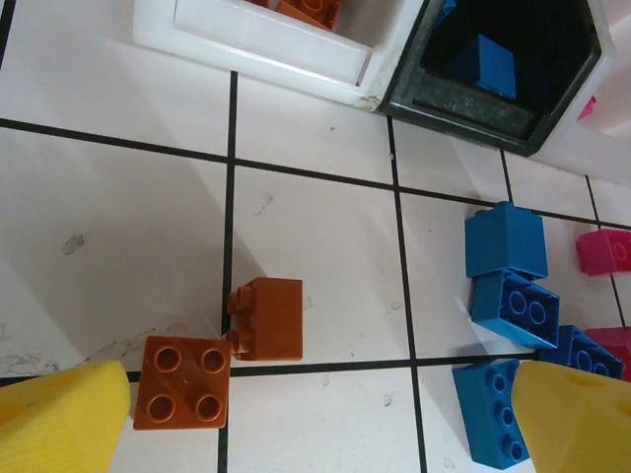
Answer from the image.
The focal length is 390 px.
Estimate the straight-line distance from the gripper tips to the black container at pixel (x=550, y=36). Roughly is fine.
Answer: Around 0.27 meters
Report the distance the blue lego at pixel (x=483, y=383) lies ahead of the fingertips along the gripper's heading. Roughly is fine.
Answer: Around 0.08 meters
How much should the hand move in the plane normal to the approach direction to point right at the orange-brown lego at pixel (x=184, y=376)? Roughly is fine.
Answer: 0.05 meters to the left, then 0.03 meters down
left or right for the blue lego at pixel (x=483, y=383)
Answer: Right
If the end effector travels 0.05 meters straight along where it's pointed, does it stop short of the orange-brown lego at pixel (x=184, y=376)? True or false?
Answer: False
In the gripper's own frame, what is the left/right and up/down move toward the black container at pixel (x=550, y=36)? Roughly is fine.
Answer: 0.15 meters to the right, then 0.08 meters up
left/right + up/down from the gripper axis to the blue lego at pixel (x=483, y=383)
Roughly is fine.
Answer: 0.09 meters to the right, then 0.08 meters down
